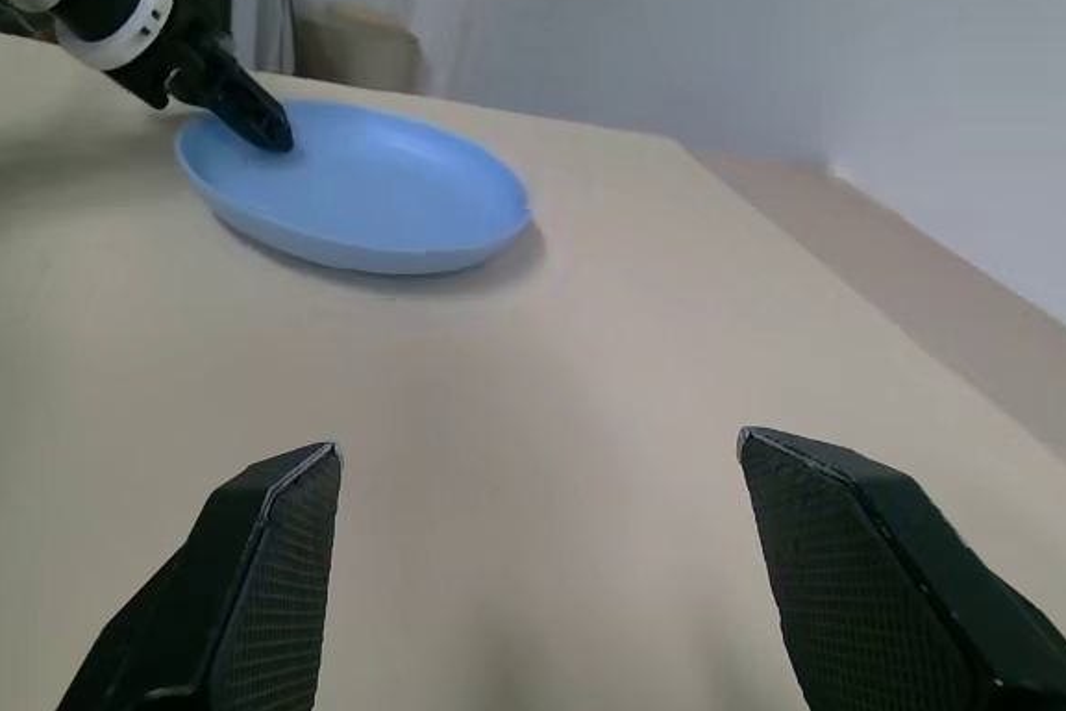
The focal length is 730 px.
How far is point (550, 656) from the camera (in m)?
0.195
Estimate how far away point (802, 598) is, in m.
0.085
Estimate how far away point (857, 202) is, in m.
0.626
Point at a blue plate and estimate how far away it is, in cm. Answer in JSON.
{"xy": [433, 184], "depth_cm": 42.4}
